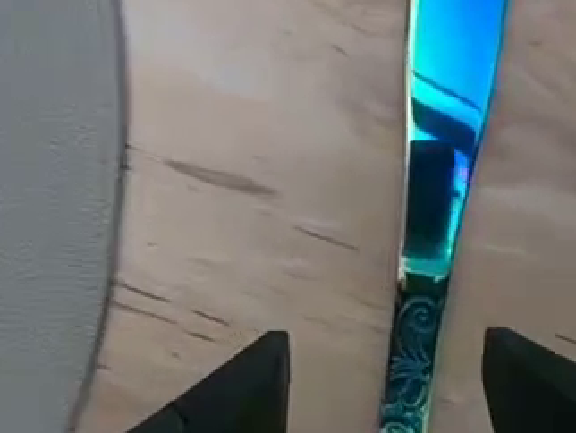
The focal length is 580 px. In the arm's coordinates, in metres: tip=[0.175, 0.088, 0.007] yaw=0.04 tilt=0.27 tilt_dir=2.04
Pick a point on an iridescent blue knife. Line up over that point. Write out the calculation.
Iridescent blue knife: at (451, 43)
Spot straight below the gripper: (386, 323)
Offset right in the picture ~ 0.012 m
Offset up in the picture ~ 0.061 m
Picture right, in the arm's axes = (cos(yaw), sin(yaw)) = (cos(0.04), sin(0.04)) = (0.999, 0.040)
Picture up, in the arm's axes = (-sin(yaw), cos(yaw)) = (-0.040, 0.999)
Move = offset right * picture right + offset up * picture up = 0.012 * (0.999, 0.040) + 0.061 * (-0.040, 0.999) = (0.010, 0.061) m
Goal = tip + move = (0.175, 0.088) + (0.010, 0.061) = (0.185, 0.149) m
Distance to move = sqrt(0.010**2 + 0.061**2) = 0.062 m
Lined up before the move (within 0.02 m)? 0.062 >= 0.02, so no
